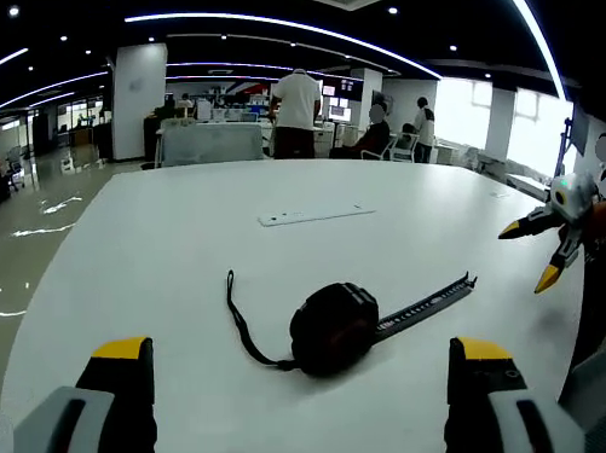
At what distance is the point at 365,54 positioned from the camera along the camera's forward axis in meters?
5.182

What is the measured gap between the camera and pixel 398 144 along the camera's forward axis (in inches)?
172.41

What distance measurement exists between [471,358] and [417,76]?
7.621 metres

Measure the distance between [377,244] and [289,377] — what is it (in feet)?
1.019

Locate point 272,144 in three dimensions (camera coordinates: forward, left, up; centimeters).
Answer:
(315.4, 39.5, 105.8)

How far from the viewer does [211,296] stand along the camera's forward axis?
29.6cm

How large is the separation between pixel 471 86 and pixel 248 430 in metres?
6.910

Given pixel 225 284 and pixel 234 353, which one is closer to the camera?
pixel 234 353

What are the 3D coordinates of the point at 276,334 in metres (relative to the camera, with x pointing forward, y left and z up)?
(0.255, 0.029, -0.115)

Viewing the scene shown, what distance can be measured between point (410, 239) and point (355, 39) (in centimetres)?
523.0

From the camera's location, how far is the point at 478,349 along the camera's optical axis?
0.275 feet

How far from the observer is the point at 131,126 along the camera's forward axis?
14.581 feet

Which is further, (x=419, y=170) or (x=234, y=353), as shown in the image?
(x=419, y=170)

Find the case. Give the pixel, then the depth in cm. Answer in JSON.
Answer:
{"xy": [335, 327], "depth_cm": 19.6}

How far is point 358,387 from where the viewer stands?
7.79 inches

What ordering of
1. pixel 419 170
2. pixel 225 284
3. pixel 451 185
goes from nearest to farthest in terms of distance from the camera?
pixel 225 284
pixel 451 185
pixel 419 170

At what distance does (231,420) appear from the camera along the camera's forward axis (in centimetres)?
15.7

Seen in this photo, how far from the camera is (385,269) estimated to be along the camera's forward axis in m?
0.383
